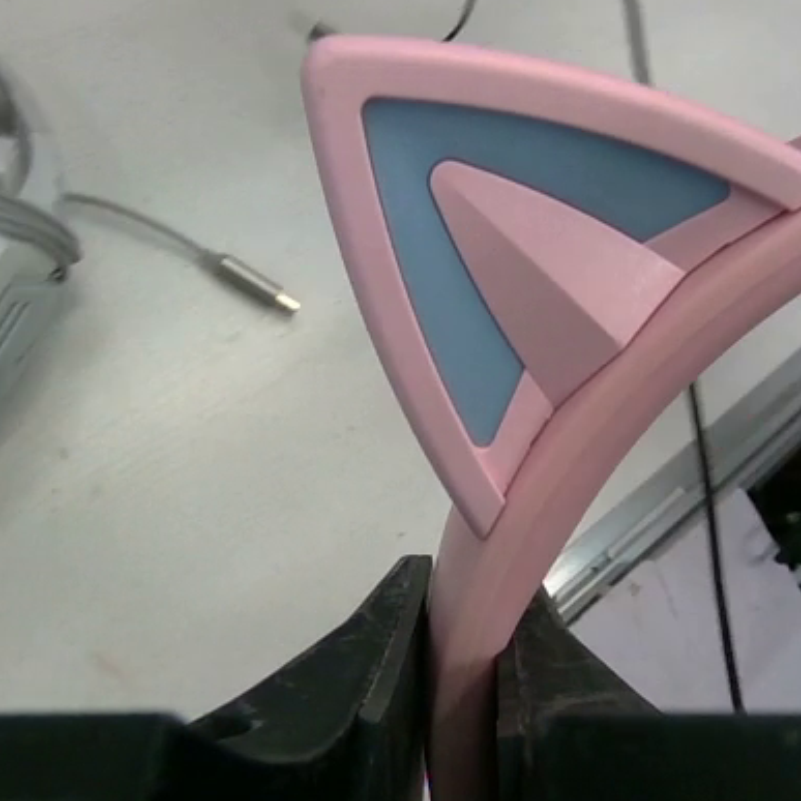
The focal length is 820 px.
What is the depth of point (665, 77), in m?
0.573
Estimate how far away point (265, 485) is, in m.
0.435
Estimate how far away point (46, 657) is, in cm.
38.5
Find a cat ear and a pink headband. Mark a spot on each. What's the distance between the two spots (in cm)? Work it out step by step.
Cat ear: at (522, 201), depth ≈ 8.1 cm
Pink headband: at (609, 315), depth ≈ 8.5 cm
Difference across the image ≈ 1.4 cm
Depth difference = 8.5 − 8.1 = 0.4 cm
Straight-line distance = √(difference across the image² + depth difference²) = √(1.4² + 0.4²) = 1.5 cm
